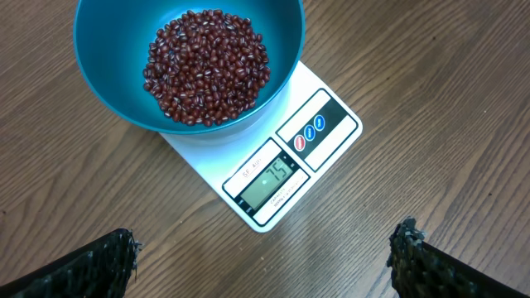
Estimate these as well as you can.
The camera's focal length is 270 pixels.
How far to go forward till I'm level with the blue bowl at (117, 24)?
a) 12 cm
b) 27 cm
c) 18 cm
c

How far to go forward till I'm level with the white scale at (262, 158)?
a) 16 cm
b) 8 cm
a

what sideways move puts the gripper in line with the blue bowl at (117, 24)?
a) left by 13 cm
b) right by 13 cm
a

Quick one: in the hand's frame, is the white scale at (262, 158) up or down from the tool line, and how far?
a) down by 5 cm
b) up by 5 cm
a

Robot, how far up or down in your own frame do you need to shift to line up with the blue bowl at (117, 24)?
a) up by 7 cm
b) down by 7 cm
a

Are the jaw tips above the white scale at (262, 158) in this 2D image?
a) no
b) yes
a

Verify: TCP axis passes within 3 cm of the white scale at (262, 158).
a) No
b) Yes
a

